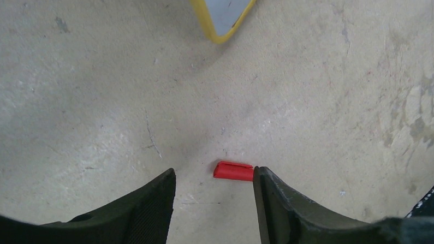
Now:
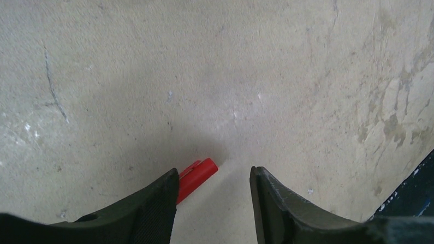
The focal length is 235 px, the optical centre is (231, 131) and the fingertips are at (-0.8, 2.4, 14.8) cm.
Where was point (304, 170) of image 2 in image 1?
[334, 175]
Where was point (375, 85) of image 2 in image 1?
[395, 96]
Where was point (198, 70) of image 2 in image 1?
[241, 109]
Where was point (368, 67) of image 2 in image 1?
[385, 82]
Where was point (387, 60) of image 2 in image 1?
[404, 72]
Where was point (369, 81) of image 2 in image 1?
[388, 93]
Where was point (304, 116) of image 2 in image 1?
[329, 131]
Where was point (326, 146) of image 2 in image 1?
[352, 153]
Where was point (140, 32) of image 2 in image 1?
[200, 91]
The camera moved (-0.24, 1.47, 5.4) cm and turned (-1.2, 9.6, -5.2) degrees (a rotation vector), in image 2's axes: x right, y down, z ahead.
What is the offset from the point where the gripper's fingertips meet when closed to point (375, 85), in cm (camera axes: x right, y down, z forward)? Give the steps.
Same point in image 1: (395, 96)
Lens distortion: small
With the camera's turn undone = (395, 96) rotated by (1.2, -9.6, 5.2) degrees = (345, 106)
Parallax in x = 345 − 375 = -30 px
Pixels from centre = 345 − 231 = 114 px
Depth = (focal length × move right − pixels from centre × move ahead) ÷ parallax = (235 × (-0.24) − 114 × 5.4) ÷ (-30) = (-56.4 − 615.6) ÷ (-30) = -672 ÷ (-30) = 22.4 cm
Right of the camera ≈ 13.9 cm
Down from the camera ≈ -4.4 cm
From the fingertips = (right, down, depth) − fingertips = (13.9, -4.4, 22.4) − (-0.8, 2.4, 14.8) = (14.7, -6.8, 7.6) cm
Would closing now pinch that exact spot? no
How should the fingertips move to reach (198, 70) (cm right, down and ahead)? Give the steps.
Same point in image 1: (241, 109)
Lens distortion: small
With the camera's turn undone = (241, 109) rotated by (1.2, -9.6, 5.2) degrees = (204, 103)
Parallax in y = 103 − 70 = 33 px
Pixels from centre = 103 − 131 = -28 px
Depth = (focal length × move down − pixels from centre × move ahead) ÷ parallax = (235 × 1.47 − (-28) × 5.4) ÷ 33 = (345.45 − (-151.2)) ÷ 33 = 496.65 ÷ 33 = 15.0 cm
Right of the camera = (x − centre x) × depth ÷ focal length = (198 − 231) × 15.0 ÷ 235 = -2.1 cm
Down from the camera = (y − centre y) × depth ÷ focal length = (70 − 131) × 15.0 ÷ 235 = -3.9 cm
From the fingertips = (right, down, depth) − fingertips = (-2.1, -3.9, 15.0) − (-0.8, 2.4, 14.8) = (-1.3, -6.3, 0.2) cm
Would closing now pinch that exact spot? no
